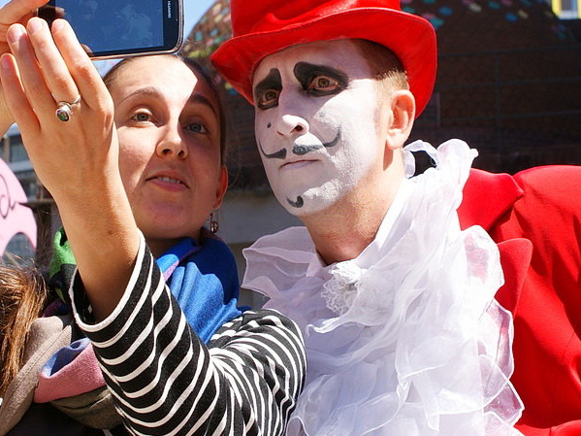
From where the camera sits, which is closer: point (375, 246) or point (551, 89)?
point (375, 246)

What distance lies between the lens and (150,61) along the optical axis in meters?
2.21

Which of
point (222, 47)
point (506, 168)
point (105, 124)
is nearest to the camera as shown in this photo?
point (105, 124)

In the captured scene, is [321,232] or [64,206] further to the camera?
[321,232]

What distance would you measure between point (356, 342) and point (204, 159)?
49 centimetres

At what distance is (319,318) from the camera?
221 centimetres

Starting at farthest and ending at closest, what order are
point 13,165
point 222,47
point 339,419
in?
point 13,165
point 222,47
point 339,419

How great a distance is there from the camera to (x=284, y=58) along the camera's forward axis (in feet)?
7.28

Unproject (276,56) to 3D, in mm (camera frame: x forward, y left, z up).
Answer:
(2238, 29, 350)

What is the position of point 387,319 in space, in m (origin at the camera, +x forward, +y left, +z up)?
(2.05, -0.19, -0.20)

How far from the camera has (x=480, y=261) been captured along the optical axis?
2.06 metres

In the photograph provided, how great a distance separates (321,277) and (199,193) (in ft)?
1.11

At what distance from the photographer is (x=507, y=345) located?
1978 mm

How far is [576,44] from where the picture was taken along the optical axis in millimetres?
10278

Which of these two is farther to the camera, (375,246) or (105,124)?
(375,246)

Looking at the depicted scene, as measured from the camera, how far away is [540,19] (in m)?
10.2

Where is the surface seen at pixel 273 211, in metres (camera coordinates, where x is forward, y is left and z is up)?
(8.96, 0.15, 0.06)

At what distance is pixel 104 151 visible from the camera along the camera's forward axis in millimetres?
1430

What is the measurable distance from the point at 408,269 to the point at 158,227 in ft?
1.68

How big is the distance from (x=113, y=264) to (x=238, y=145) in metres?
1.30

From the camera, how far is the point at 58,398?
1.84 metres

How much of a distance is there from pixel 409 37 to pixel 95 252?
43.0 inches

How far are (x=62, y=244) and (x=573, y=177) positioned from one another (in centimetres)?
108
